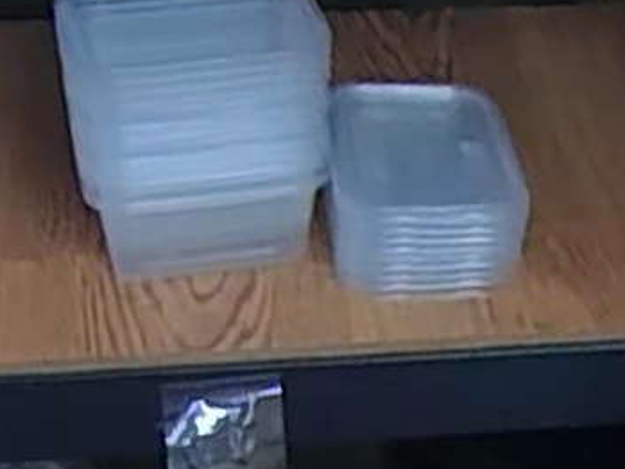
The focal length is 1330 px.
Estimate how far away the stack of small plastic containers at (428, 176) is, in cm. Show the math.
Edges: (427, 83), (427, 295)
True span ≈ 9.7 cm
Span in the image = 295 - 83 = 212 px
Depth = focal length · true span / span in the image = 1330 · 9.7 / 212 = 60.9 cm
